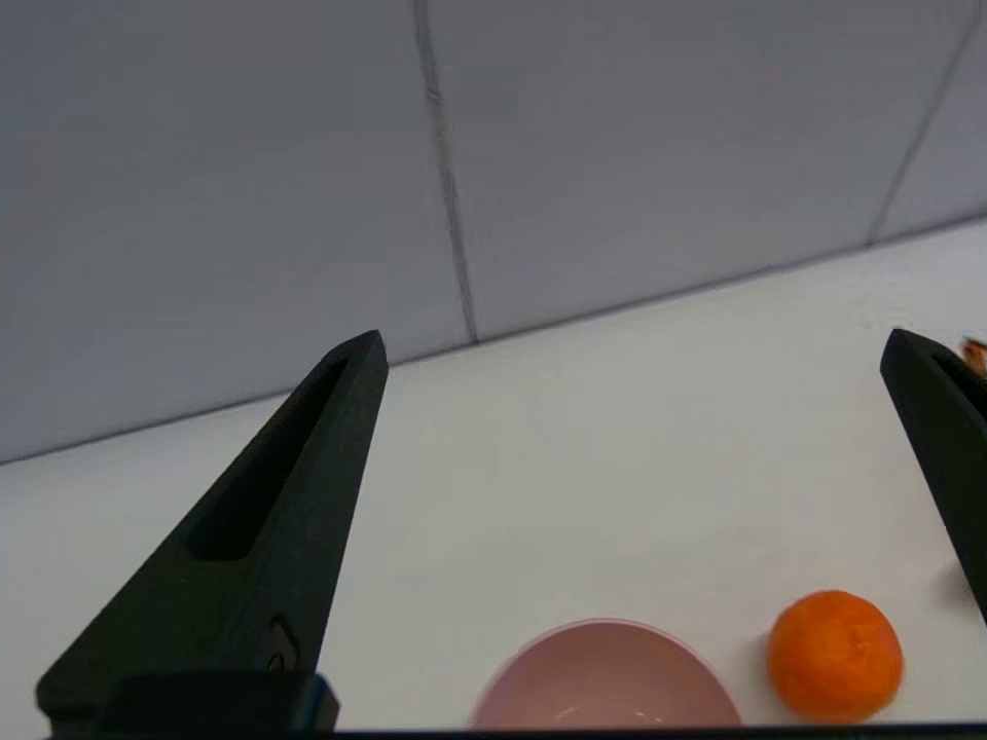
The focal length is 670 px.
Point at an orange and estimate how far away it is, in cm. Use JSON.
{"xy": [834, 655], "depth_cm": 37.0}
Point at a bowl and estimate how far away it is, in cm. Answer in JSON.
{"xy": [606, 679], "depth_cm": 38.8}
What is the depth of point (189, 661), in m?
0.061
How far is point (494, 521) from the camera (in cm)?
48.8
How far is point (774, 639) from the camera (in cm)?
40.5
